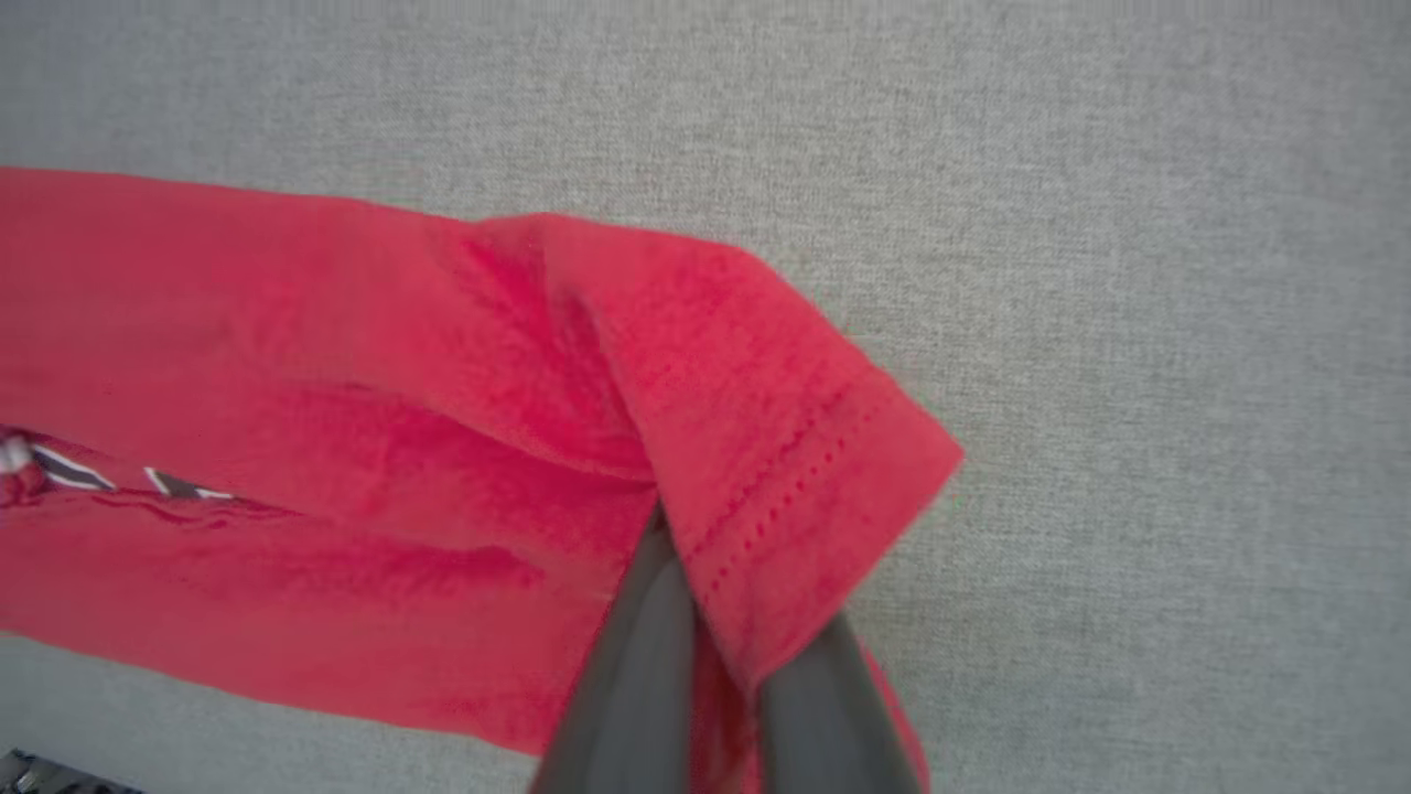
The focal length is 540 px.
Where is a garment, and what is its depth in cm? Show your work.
Pixel: (332, 387)
Edge pixels: (393, 723), (501, 218)
Span in the image = √((501 − 393)² + (723 − 218)²) = 516 px
Real span ≈ 14.4 cm
Depth = focal length × real span ÷ span in the image = 540 × 14.4 ÷ 516 = 15.1 cm
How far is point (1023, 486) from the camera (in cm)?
13.0
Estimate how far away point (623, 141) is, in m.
0.14
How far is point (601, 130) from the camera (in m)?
0.14
